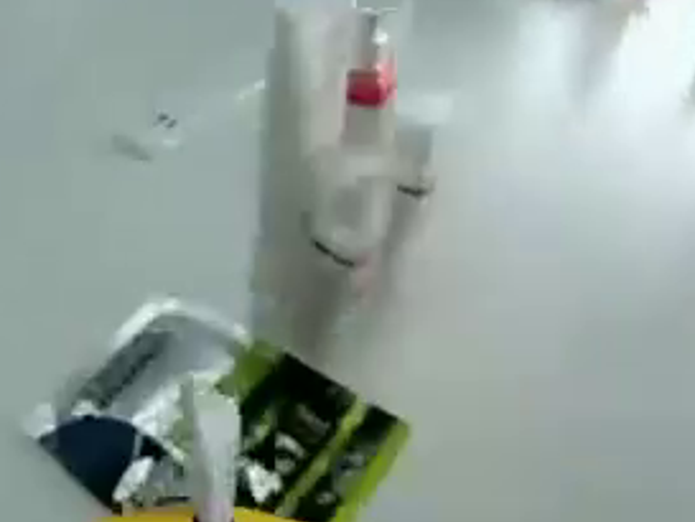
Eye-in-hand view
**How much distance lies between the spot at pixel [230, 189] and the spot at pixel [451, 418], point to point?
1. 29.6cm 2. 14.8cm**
2. 14.8cm

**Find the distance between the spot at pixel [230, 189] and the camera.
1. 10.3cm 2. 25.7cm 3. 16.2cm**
2. 25.7cm

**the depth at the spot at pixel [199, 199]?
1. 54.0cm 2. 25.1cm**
2. 25.1cm

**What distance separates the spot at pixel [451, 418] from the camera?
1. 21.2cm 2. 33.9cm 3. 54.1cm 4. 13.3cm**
1. 21.2cm

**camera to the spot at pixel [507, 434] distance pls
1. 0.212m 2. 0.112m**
1. 0.212m

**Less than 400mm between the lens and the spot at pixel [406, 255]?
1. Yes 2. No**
1. Yes

